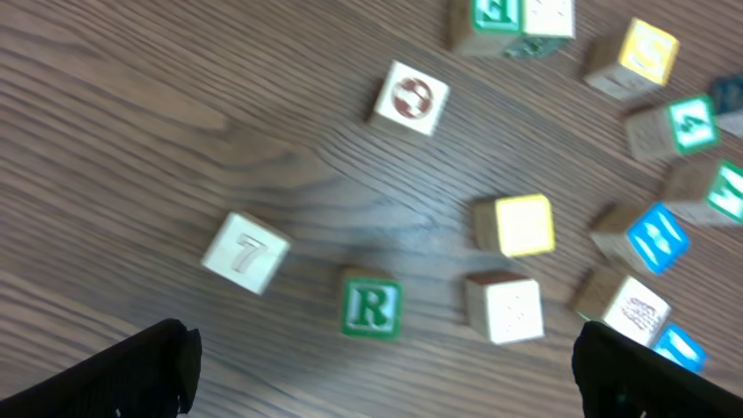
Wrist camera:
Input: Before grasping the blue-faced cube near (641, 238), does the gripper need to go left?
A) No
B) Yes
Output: A
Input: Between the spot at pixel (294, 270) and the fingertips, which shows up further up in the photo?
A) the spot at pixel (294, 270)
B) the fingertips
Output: A
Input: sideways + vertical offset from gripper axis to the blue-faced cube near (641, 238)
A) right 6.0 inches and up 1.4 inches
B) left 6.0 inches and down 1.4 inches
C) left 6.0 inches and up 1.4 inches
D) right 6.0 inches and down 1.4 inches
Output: D
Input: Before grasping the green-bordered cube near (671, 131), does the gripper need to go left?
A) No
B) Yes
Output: A
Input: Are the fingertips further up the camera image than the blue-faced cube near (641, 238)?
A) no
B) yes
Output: A
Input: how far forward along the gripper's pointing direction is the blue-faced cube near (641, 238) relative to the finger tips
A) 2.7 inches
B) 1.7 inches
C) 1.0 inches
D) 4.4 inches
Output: D
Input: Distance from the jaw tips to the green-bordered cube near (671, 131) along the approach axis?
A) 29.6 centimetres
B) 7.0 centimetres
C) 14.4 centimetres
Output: C
